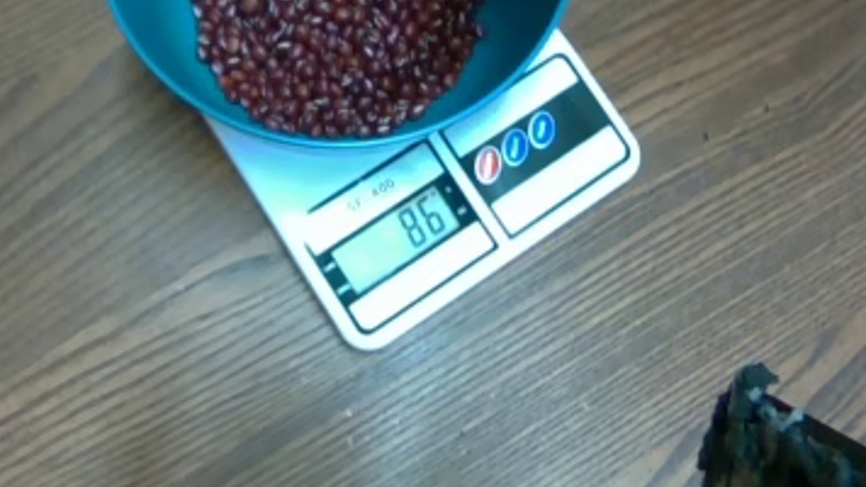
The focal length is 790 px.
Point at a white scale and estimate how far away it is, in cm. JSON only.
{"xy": [402, 217], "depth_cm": 33.1}
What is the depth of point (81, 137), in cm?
35.8
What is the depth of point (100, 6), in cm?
37.7
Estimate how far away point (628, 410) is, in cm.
32.7
